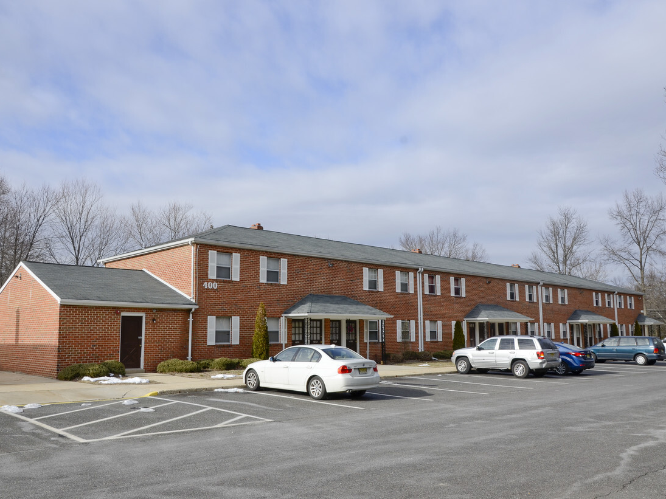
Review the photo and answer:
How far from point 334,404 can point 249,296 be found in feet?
40.2

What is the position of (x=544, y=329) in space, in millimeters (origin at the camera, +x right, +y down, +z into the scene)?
(16647, 6275, 43933)

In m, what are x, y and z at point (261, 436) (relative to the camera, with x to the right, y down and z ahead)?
(-1.22, 3.22, 9.55)

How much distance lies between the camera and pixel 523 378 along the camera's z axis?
21944 millimetres

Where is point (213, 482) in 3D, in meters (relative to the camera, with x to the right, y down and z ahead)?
(-1.41, 2.73, 6.52)

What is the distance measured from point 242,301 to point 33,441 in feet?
52.5

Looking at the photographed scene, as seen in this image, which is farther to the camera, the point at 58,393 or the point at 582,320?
the point at 582,320

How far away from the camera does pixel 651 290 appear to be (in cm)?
7148

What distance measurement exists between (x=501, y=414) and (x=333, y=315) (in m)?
14.3

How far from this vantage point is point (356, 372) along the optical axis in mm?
14387

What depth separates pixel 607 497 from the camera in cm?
589

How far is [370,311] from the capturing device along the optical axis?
28327 millimetres

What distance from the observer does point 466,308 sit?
37283 mm

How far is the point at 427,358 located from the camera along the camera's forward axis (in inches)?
1257

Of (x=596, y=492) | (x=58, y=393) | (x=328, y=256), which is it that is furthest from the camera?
(x=328, y=256)

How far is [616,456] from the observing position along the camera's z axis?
7872 millimetres

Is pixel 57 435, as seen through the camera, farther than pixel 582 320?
No

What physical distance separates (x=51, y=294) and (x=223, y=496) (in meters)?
16.9

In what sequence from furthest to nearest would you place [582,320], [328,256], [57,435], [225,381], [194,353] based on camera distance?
1. [582,320]
2. [328,256]
3. [194,353]
4. [225,381]
5. [57,435]

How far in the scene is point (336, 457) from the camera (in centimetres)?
787

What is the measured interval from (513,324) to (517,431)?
105ft

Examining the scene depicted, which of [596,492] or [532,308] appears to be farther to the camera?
[532,308]

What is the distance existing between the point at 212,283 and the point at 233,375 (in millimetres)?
5192
